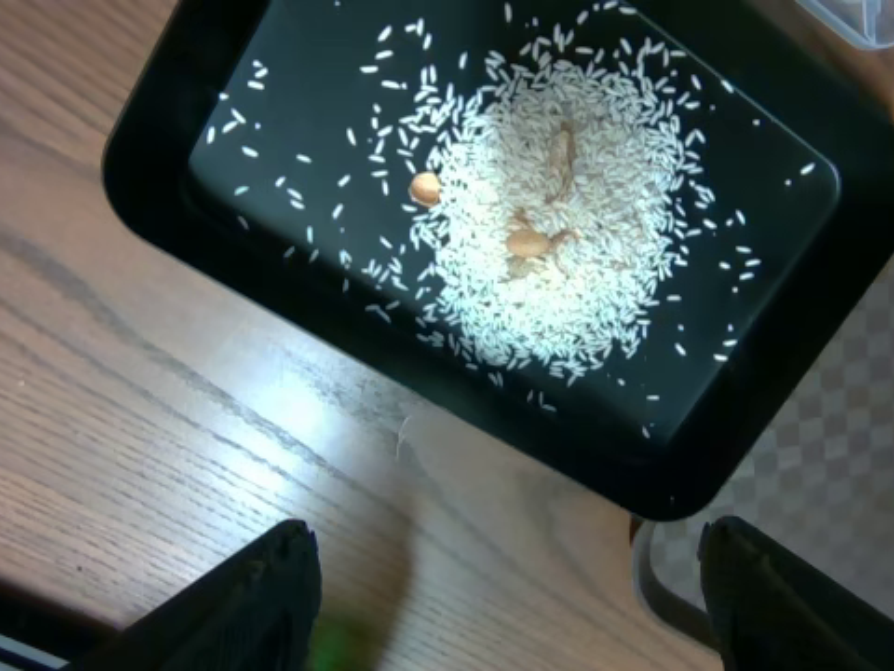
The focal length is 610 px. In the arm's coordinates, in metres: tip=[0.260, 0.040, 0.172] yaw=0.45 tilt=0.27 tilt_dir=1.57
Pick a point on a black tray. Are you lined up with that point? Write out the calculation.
Black tray: pixel (833, 215)
Going straight down, the gripper lands at: (454, 325)
Error right in the image ≈ 0.172 m
Error up in the image ≈ 0.051 m
Image right, in the arm's axes = (cos(yaw), sin(yaw)) = (cos(0.45), sin(0.45)) = (0.900, 0.435)
Image up, in the arm's axes = (-sin(yaw), cos(yaw)) = (-0.435, 0.900)
Move = error right * image right + error up * image up = 0.172 * (0.900, 0.435) + 0.051 * (-0.435, 0.900) = (0.133, 0.121) m
Goal = tip + move = (0.260, 0.040) + (0.133, 0.121) = (0.393, 0.161) m
Distance to move = sqrt(0.133^2 + 0.121^2) = 0.180 m
Lined up (within 0.02 m)? 0.180 >= 0.02, so no
